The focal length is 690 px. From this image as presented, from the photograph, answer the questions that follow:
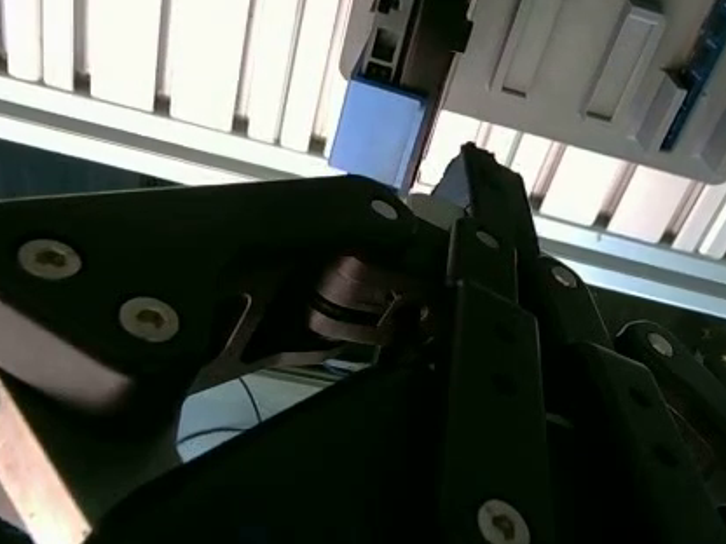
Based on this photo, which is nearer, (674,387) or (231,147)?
(674,387)

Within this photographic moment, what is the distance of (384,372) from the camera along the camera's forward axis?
0.292ft

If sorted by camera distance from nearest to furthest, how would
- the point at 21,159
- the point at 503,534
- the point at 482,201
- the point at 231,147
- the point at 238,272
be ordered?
the point at 503,534, the point at 238,272, the point at 482,201, the point at 231,147, the point at 21,159

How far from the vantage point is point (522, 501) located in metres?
0.07

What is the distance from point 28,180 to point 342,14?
1.25 metres

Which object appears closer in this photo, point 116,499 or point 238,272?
point 116,499

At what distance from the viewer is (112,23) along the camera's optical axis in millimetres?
335

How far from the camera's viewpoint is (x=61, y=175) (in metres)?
1.38

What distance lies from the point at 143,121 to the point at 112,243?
298mm

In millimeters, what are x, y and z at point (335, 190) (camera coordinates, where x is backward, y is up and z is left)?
(-112, 13, 4)

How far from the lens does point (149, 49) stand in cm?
34.0

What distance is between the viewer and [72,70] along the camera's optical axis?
0.35 m

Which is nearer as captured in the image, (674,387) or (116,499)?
(116,499)

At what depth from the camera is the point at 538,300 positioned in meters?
0.11

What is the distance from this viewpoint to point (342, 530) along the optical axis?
6.7cm

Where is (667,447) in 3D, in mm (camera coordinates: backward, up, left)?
(-83, -22, -38)

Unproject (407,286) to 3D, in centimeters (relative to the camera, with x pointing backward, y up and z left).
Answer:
(-11.2, -0.2, -0.7)

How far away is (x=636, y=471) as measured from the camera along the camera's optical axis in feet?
0.26

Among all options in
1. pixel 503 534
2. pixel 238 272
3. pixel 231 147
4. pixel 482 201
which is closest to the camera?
pixel 503 534

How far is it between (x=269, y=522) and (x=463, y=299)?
0.04 m

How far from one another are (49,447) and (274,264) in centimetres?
3.8

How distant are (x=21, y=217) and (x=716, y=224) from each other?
36.3 cm
